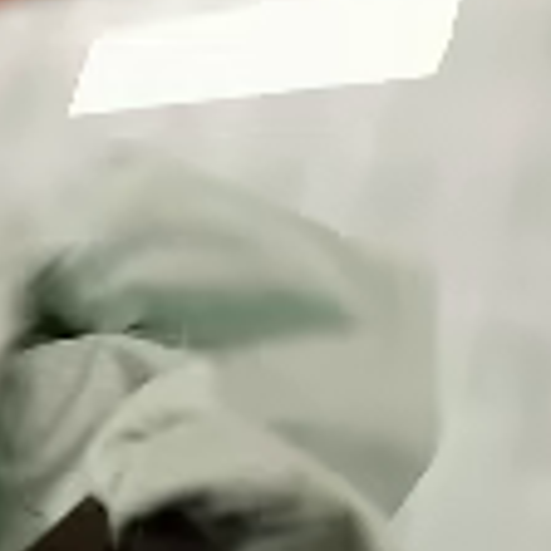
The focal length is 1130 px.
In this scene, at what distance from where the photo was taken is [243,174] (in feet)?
2.07

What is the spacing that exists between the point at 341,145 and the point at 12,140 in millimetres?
253

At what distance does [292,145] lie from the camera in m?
0.62

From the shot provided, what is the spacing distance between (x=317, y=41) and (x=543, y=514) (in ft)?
0.96

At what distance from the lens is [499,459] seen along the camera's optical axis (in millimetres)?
495

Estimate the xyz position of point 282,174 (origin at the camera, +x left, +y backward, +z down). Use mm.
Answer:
(-4, -616, -54)

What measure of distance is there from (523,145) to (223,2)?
0.756 ft

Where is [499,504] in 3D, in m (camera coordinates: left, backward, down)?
(-0.092, -0.488, 0.096)

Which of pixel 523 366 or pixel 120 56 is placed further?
pixel 120 56

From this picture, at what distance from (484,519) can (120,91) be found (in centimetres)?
36.2

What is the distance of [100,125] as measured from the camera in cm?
70.5

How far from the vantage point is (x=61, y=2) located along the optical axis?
777 mm

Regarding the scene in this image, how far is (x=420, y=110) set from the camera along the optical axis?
58.9cm

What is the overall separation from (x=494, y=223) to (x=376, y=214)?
0.06 meters

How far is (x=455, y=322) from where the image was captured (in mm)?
530

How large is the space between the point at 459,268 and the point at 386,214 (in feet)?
0.17

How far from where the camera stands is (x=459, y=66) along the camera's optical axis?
58.7cm

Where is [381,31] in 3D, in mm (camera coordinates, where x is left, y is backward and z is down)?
(-56, -624, -131)

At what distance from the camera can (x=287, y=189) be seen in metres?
0.61

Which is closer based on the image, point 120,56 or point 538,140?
point 538,140

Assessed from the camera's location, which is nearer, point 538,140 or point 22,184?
point 538,140
